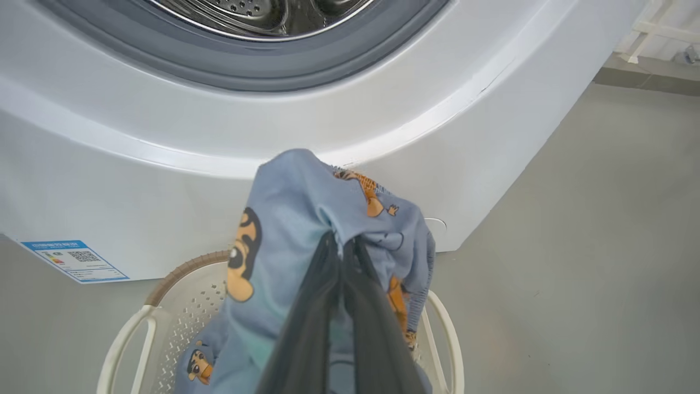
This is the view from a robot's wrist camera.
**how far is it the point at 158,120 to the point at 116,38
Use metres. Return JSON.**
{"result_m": 0.060}

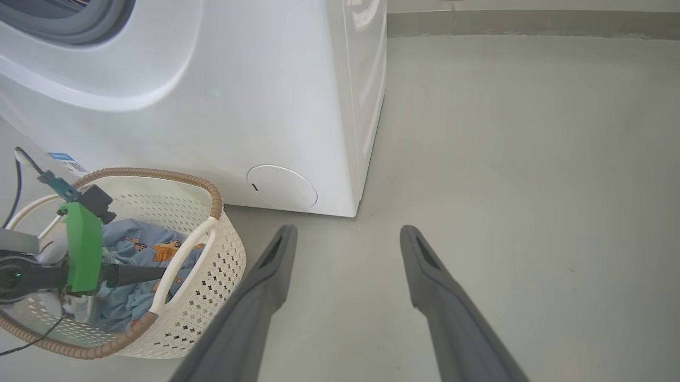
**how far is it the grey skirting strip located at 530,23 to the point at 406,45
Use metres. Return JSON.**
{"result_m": 0.350}

